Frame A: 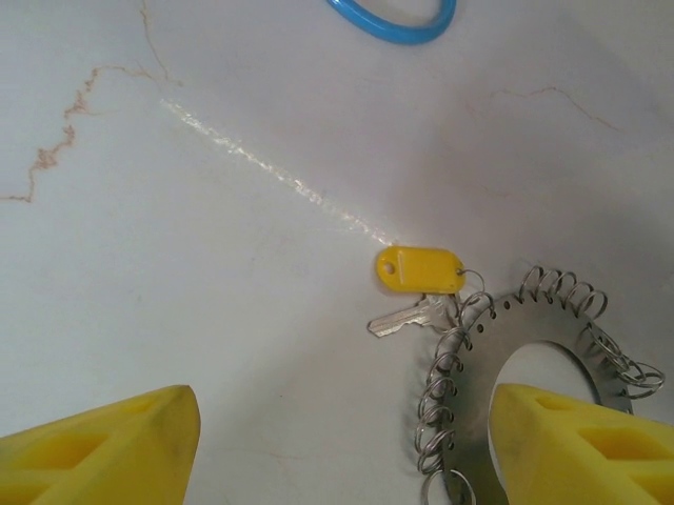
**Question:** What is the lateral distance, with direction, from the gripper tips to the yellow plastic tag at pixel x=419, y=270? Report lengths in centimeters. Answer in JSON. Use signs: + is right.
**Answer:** {"right_cm": 3.6}

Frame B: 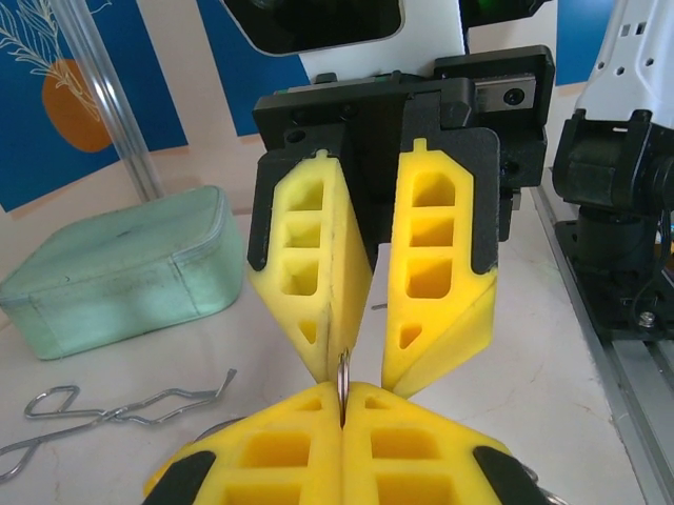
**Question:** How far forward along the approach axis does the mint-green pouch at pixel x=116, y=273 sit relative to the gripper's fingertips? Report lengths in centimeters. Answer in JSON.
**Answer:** {"value_cm": 32.1}

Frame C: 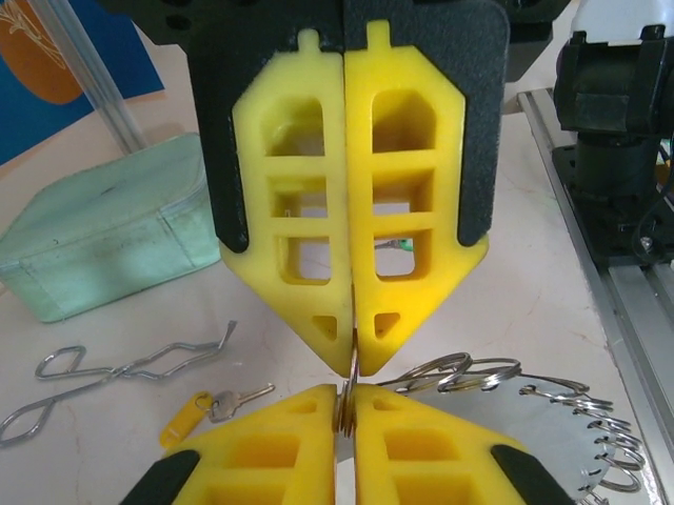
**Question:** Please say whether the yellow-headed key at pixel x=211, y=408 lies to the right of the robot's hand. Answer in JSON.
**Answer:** {"value": false}

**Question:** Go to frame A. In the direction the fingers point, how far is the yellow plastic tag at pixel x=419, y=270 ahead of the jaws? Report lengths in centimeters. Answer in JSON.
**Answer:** {"value_cm": 10.1}

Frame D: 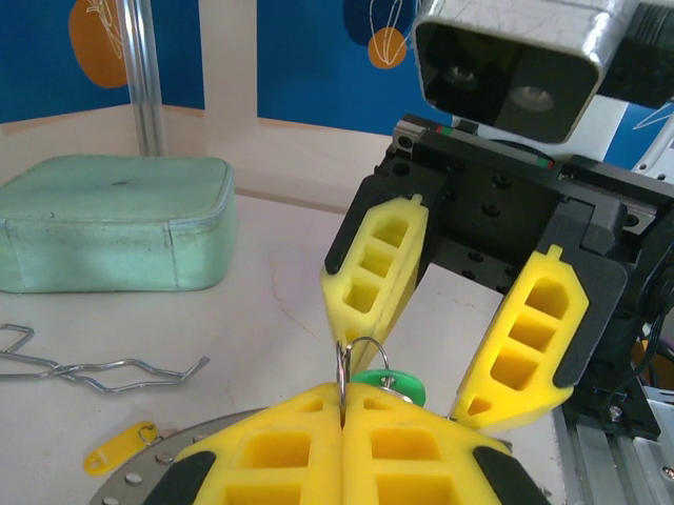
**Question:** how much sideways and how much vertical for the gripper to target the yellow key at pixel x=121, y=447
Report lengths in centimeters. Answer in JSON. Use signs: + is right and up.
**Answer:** {"right_cm": -15.5, "up_cm": -17.7}

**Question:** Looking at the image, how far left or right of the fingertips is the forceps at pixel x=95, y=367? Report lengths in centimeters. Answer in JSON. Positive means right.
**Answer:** {"right_cm": -21.2}

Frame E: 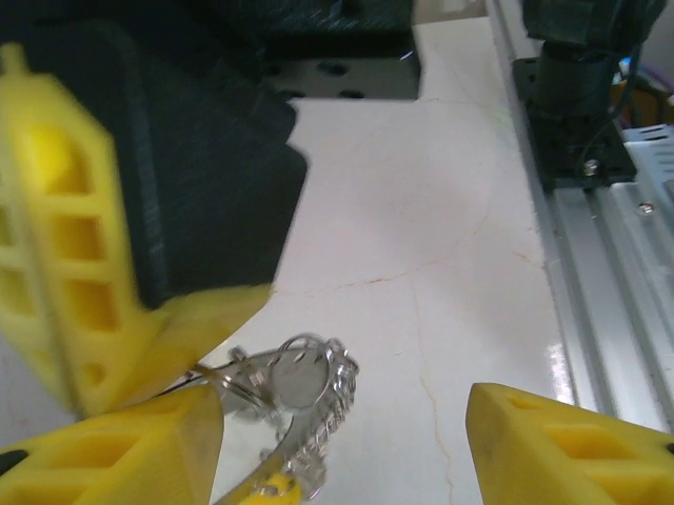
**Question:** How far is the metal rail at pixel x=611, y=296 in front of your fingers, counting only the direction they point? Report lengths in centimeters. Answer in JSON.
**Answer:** {"value_cm": 16.0}

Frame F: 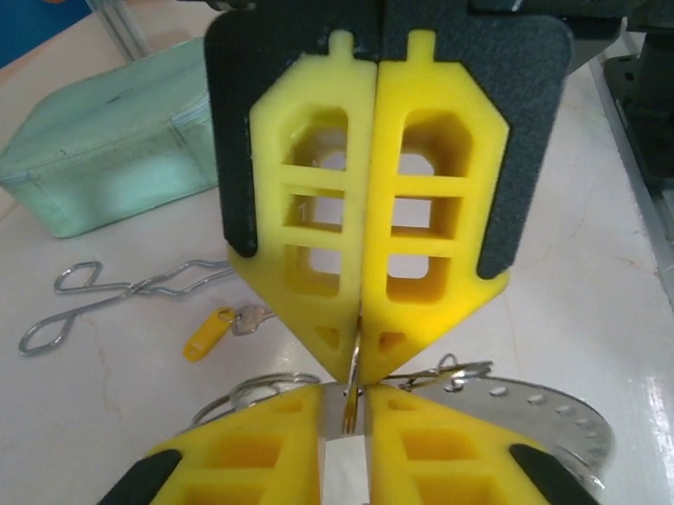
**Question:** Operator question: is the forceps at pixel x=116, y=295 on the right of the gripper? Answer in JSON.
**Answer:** {"value": false}

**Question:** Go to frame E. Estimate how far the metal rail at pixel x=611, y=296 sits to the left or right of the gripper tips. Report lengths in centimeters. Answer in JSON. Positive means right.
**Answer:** {"right_cm": 17.5}

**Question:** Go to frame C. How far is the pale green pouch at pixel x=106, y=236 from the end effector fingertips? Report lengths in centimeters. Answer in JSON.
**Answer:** {"value_cm": 42.5}

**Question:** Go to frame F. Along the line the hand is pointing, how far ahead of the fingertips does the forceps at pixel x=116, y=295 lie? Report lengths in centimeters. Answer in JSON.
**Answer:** {"value_cm": 25.1}

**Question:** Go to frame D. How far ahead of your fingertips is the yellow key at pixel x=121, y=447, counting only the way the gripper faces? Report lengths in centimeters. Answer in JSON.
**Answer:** {"value_cm": 13.0}

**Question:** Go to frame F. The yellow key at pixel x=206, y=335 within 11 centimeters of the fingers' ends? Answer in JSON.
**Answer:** {"value": false}

